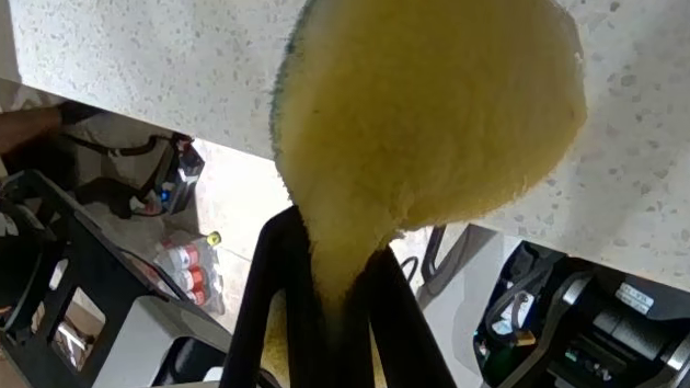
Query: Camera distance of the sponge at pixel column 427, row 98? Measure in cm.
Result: Approximately 11.1cm.
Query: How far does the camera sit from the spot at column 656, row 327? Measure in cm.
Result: Somewhere near 91.0cm.
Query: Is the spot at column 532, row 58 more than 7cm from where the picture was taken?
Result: Yes
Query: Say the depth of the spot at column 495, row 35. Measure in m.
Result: It's about 0.116m away.
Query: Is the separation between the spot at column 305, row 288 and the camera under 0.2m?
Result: Yes
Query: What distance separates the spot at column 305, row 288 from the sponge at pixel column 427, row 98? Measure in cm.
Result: Straight line: 3.4cm.
